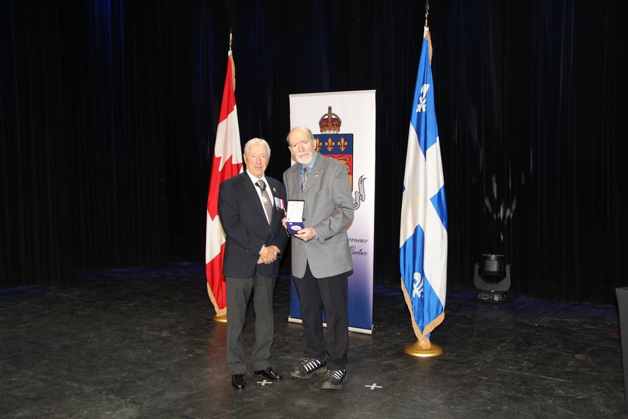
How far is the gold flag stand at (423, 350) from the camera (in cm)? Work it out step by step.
Endpoints: (404, 347), (443, 352)
True span ≈ 30.5 cm
Apparent span = √((443 − 404)² + (352 − 347)²) = 39 px
Focal length ≈ 540 px
Depth = focal length × true span / apparent span = 540 × 30.5 / 39 = 422.3 cm
